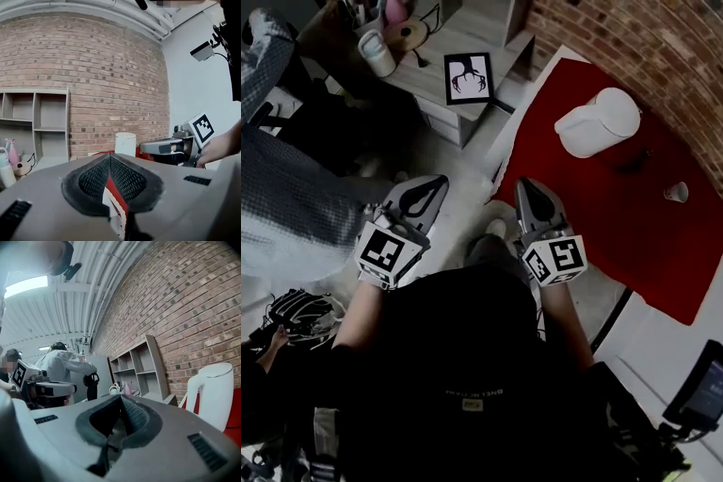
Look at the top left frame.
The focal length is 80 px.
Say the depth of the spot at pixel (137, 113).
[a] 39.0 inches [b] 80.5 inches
[a] 39.0 inches
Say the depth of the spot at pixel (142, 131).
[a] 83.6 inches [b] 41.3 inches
[b] 41.3 inches
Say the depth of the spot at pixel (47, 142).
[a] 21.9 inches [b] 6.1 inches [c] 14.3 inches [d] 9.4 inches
[a] 21.9 inches
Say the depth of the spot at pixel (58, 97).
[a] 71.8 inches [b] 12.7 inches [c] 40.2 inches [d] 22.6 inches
[d] 22.6 inches
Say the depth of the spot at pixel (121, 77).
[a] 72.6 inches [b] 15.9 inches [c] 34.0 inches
[c] 34.0 inches
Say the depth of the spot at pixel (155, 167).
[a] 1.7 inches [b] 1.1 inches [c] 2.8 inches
[c] 2.8 inches
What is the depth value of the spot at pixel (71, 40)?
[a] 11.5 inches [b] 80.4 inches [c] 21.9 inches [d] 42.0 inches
[c] 21.9 inches
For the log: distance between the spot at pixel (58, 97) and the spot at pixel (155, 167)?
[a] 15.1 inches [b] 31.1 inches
[b] 31.1 inches
